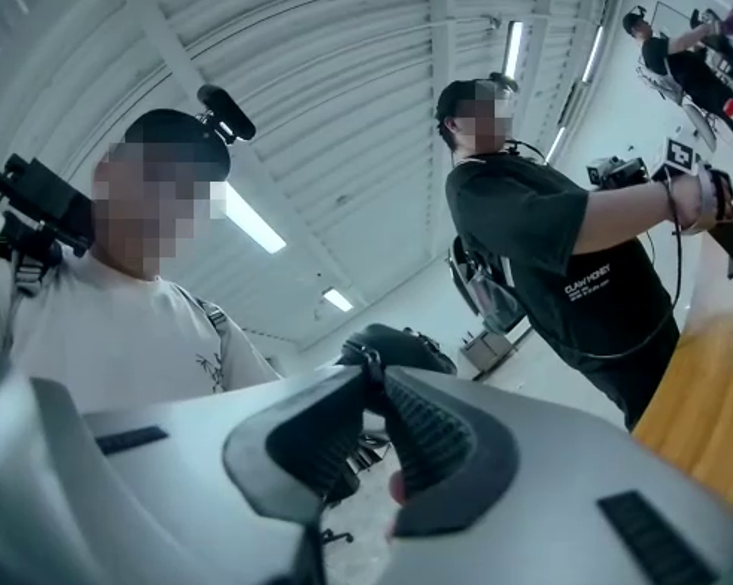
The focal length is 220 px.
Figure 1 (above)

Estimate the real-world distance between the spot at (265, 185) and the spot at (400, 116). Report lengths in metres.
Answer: about 1.48 m
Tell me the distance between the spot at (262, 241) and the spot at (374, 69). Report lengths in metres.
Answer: about 1.78 m
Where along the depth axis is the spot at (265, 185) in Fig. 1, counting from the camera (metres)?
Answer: about 1.71 m
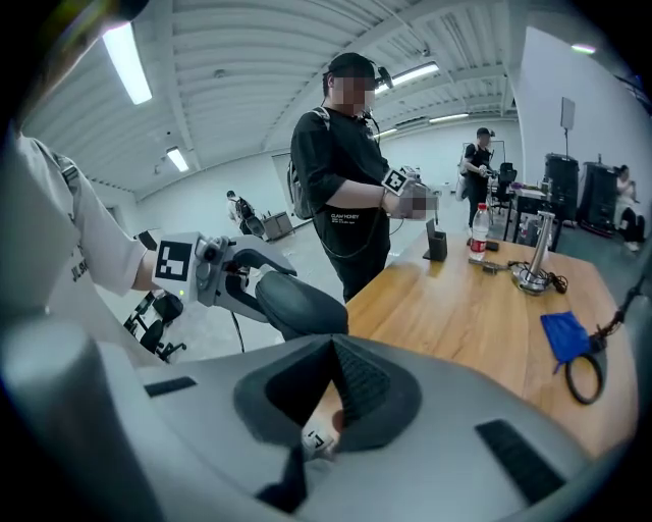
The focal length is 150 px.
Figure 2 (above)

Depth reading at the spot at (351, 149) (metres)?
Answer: about 0.52 m
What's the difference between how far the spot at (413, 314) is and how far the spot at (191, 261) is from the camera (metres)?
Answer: about 0.24 m
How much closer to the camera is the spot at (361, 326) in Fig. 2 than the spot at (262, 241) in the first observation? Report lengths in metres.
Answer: 1.43 m
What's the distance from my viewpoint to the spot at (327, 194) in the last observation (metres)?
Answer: about 0.50 m
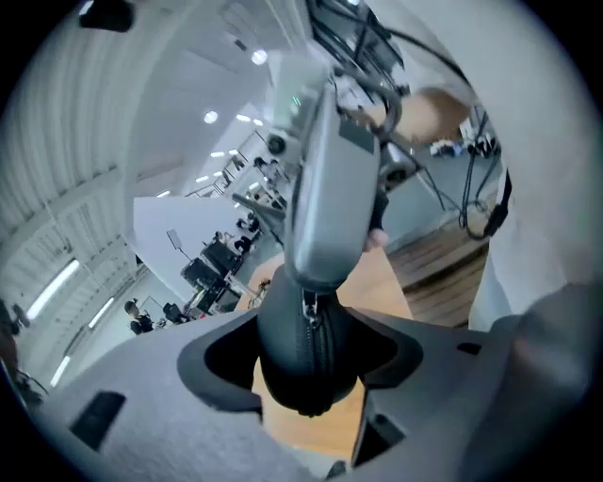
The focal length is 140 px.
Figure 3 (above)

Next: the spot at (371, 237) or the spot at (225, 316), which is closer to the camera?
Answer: the spot at (225, 316)
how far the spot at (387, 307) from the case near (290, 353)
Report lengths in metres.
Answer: about 0.38 m
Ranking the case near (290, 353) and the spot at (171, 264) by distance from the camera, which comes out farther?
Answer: the spot at (171, 264)
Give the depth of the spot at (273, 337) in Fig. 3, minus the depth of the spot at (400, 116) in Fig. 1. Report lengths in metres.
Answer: -1.75 m
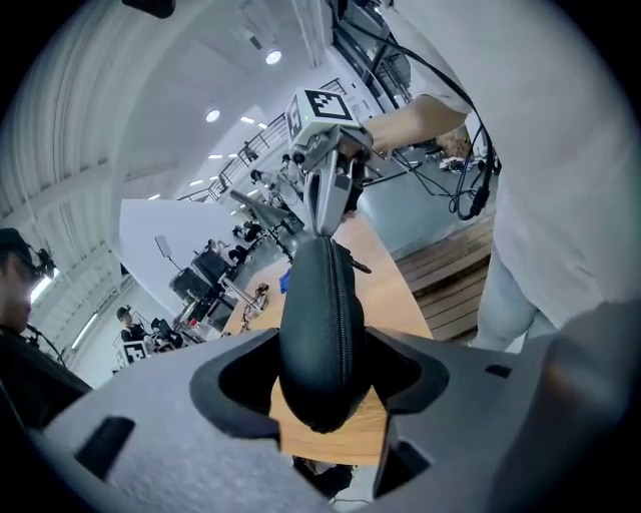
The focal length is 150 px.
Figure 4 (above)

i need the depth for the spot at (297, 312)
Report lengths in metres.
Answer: about 0.10 m
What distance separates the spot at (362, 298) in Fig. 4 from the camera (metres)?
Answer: about 0.44 m
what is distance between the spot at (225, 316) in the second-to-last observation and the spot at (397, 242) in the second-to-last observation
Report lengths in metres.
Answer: about 1.38 m
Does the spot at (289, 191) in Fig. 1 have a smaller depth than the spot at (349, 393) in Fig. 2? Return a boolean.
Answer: false
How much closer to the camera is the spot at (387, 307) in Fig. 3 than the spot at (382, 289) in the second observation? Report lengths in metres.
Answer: 0.21 m
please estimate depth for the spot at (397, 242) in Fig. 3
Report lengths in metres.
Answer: about 1.13 m
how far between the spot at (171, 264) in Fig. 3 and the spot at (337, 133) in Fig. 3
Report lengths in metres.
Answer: about 3.90 m
